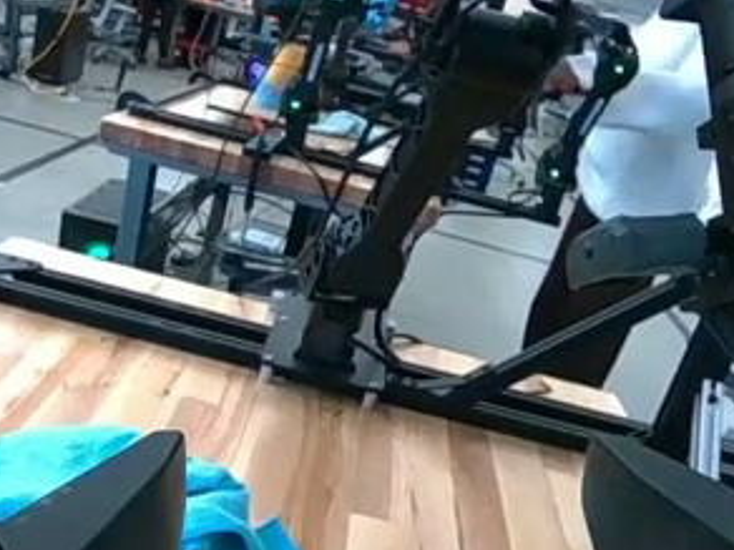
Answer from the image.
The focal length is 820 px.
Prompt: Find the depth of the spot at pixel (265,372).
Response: 82.0 centimeters

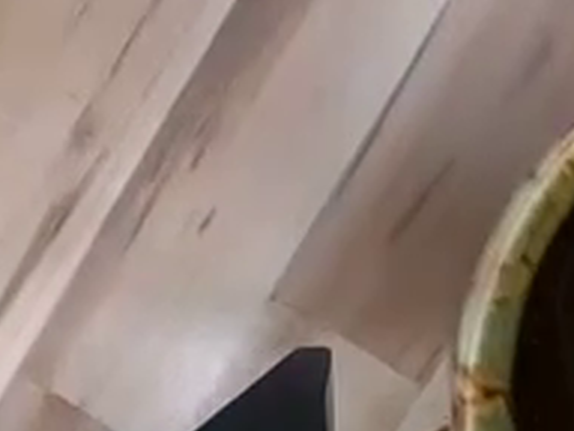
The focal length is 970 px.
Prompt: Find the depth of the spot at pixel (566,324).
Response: 22.2 centimeters

